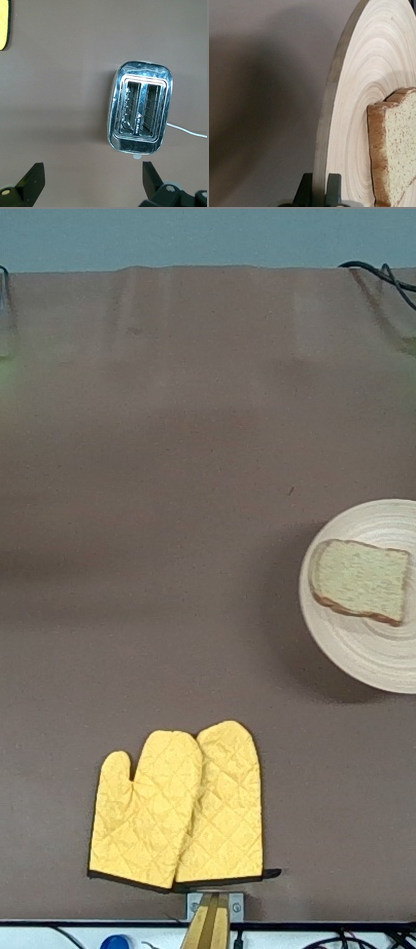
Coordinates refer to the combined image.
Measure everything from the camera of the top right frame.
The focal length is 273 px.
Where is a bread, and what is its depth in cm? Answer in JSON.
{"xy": [401, 142], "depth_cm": 29.0}
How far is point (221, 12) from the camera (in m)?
0.230
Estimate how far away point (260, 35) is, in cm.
27.3
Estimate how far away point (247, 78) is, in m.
0.257
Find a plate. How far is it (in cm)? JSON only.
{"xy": [370, 87], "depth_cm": 25.7}
